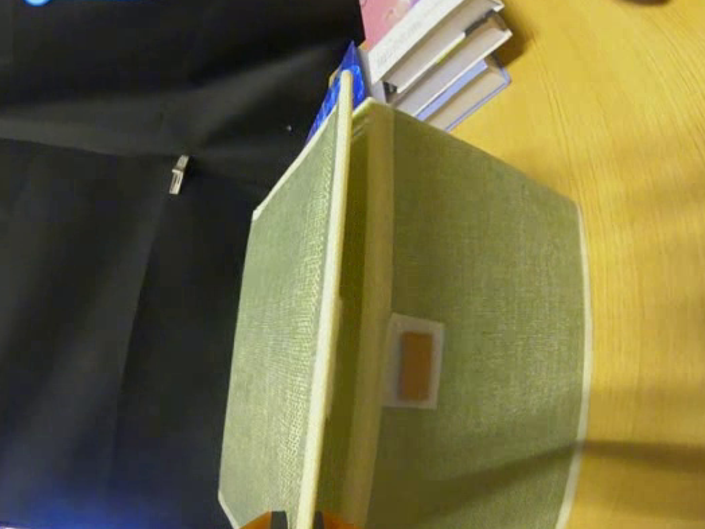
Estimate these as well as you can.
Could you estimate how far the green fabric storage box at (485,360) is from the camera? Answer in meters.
0.194
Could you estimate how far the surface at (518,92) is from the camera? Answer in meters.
0.363
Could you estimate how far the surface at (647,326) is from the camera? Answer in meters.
0.220
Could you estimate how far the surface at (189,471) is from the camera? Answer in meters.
0.846
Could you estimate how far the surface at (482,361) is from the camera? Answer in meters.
0.193
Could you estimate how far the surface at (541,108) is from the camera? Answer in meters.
0.337
